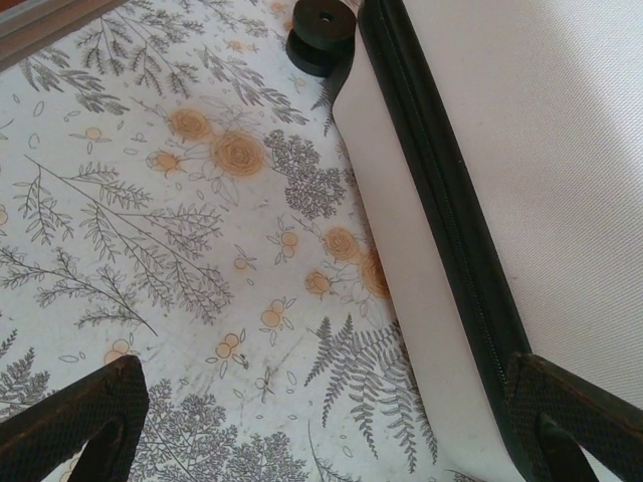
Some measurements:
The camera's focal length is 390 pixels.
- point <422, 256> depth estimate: 24 centimeters
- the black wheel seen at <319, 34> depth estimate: 33 centimeters
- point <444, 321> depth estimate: 23 centimeters
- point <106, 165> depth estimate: 26 centimeters
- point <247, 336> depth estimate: 25 centimeters
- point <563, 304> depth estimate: 17 centimeters
